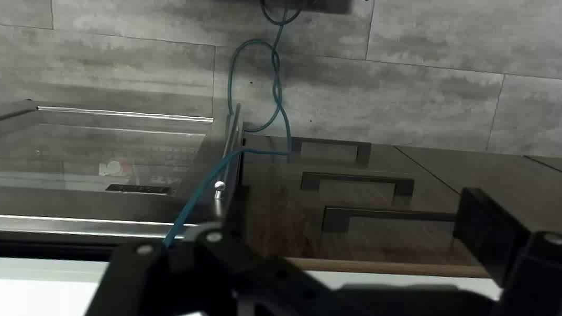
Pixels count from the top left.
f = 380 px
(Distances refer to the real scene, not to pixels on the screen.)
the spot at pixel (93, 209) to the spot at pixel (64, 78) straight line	124.8 cm
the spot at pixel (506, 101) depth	159.2 cm
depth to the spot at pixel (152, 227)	43.9 cm
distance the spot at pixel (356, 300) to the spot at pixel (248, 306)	2.7 cm
